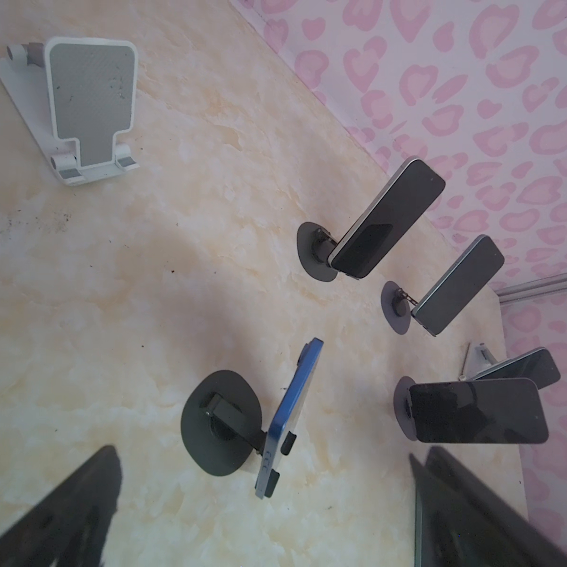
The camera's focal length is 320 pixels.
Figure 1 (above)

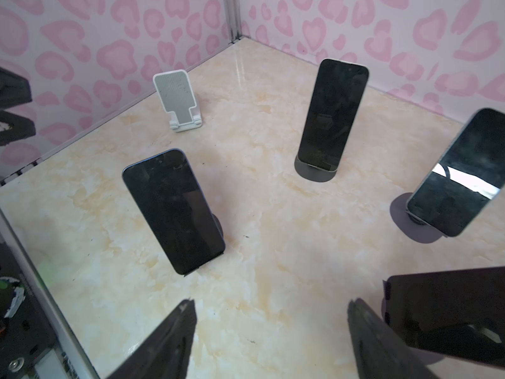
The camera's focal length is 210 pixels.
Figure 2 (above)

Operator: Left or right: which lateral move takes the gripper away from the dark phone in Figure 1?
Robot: Left.
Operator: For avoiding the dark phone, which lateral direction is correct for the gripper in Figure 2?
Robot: Right.
